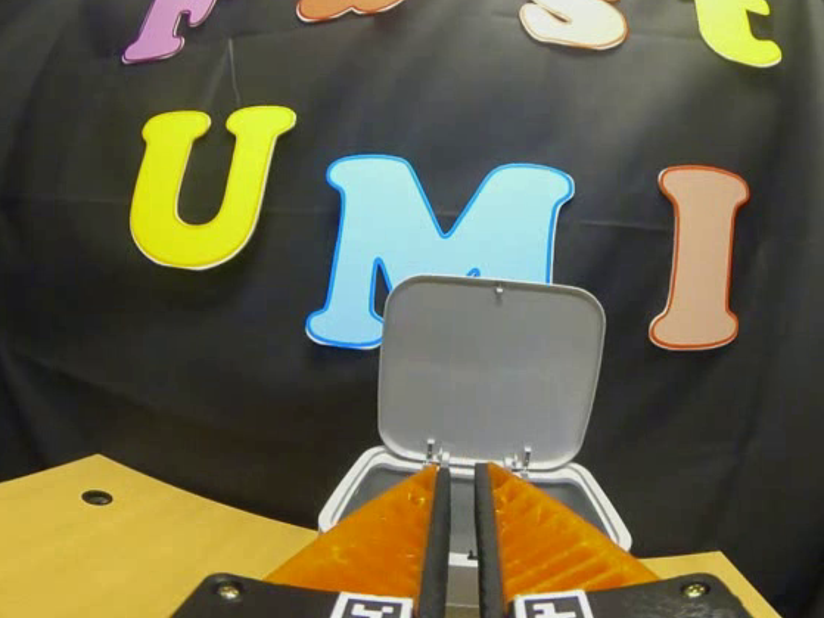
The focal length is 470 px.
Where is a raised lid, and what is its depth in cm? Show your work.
Pixel: (493, 370)
Edges: (379, 362), (598, 384)
Span in the image = sqrt((598 - 379)**2 + (384 - 362)**2) = 220 px
Physical span ~ 19.5 cm
Depth = focal length * physical span / span in the image = 470 * 19.5 / 220 = 41.7 cm
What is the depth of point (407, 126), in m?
0.660
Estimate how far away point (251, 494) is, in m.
0.613
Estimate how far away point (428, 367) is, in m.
0.398
